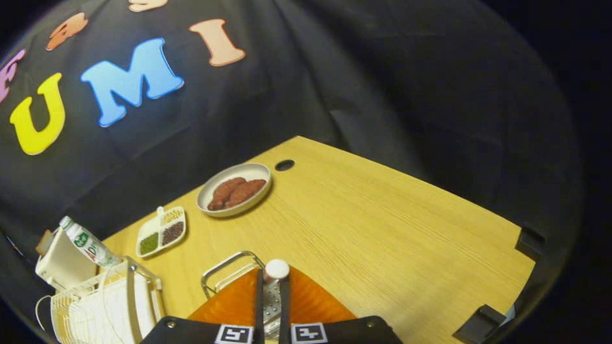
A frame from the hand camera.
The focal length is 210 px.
Depth difference? the surface at (x=417, y=107) vs. the surface at (x=441, y=274). 0.500 m.
What depth would a depth sensor at the camera report for the surface at (x=400, y=235)? 0.273 m.
Give me the depth of the surface at (x=156, y=173). 0.642 m.
What's the distance from my viewpoint to the surface at (x=135, y=148)? 0.577 m.
